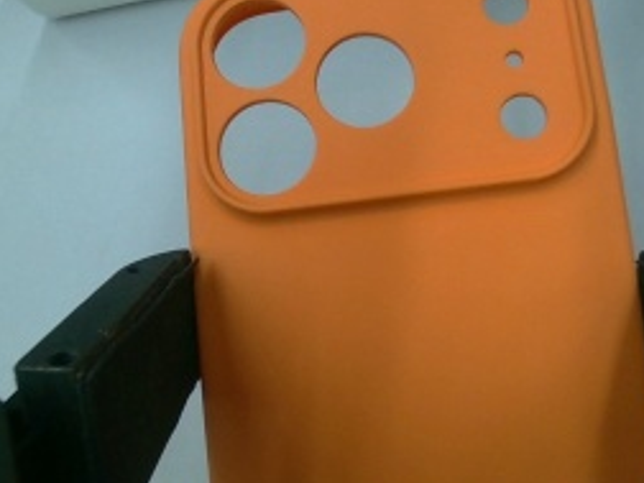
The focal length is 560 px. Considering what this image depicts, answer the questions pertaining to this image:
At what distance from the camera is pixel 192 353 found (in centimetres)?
8.7

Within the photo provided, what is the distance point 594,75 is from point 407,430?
0.06 metres

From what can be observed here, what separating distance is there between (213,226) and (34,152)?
0.846 ft

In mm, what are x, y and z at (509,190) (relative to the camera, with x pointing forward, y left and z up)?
(81, -28, 8)

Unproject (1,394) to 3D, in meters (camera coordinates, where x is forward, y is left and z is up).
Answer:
(0.249, 0.141, -0.068)

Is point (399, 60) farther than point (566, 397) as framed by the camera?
Yes

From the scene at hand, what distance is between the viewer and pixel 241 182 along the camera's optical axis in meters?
0.24

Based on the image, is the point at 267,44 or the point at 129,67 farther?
the point at 129,67

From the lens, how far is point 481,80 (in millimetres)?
84

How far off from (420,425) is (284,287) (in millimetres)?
29

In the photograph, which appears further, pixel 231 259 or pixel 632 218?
pixel 632 218

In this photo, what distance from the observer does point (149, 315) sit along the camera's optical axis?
0.07 meters

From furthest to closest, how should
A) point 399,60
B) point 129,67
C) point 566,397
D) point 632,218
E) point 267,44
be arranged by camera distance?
point 129,67, point 267,44, point 399,60, point 632,218, point 566,397

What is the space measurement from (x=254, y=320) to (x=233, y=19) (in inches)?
2.00

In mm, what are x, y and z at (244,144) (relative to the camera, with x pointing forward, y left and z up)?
(253, 35, 44)

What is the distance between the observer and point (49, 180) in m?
0.29

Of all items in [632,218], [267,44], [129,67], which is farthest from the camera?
[129,67]

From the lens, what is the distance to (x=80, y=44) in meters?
0.32

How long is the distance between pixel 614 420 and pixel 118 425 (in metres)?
0.07

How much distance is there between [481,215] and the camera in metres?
0.08

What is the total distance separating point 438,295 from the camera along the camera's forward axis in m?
0.08

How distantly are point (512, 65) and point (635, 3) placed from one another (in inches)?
6.54

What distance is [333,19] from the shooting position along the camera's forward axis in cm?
8.8
